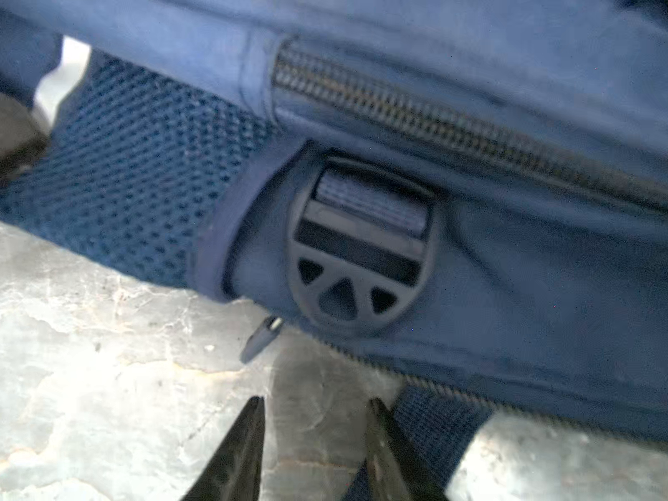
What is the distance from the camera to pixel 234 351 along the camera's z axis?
0.345 feet

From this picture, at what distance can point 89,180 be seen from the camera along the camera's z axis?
6.7 centimetres

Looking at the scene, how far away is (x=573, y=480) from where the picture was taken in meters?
0.090

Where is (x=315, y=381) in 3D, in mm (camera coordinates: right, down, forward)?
(-7, 44, 101)

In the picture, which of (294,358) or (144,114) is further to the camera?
(294,358)

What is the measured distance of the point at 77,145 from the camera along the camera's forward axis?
0.234 ft

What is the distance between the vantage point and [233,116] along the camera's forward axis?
0.225ft

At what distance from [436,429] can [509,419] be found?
2.3 centimetres

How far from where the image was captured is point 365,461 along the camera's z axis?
98 millimetres

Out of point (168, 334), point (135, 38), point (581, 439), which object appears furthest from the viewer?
point (168, 334)

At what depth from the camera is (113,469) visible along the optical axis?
0.362ft

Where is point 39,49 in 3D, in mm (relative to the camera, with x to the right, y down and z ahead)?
(-91, -58, 81)

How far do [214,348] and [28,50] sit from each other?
0.108 meters

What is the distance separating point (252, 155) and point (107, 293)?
9.8cm

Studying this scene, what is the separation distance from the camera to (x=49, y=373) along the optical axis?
0.116 m

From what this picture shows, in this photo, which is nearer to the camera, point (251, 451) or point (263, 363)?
point (251, 451)

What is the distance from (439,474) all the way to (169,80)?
0.136m
